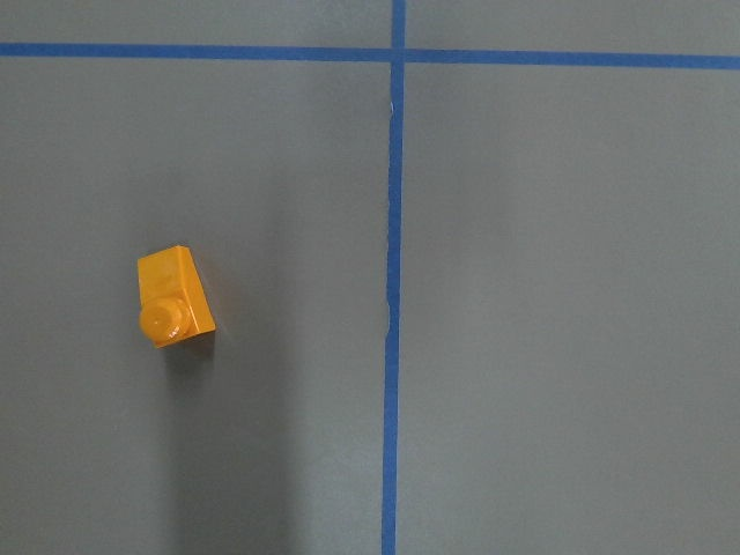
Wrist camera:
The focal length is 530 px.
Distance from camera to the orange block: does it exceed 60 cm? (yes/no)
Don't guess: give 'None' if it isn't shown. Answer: No.
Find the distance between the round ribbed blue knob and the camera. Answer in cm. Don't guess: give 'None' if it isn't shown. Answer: None
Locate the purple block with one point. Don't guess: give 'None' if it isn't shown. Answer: None
